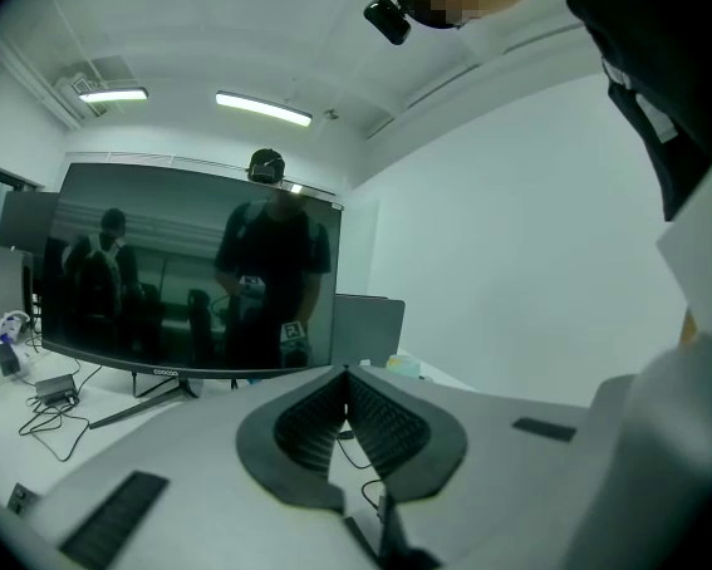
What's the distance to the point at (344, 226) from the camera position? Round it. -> about 294 cm
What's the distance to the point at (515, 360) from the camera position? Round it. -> about 96 cm
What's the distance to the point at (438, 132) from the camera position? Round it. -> about 174 cm
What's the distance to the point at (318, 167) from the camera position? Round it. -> about 267 cm
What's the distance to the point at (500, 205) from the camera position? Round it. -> about 109 cm
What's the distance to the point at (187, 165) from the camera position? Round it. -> about 173 cm
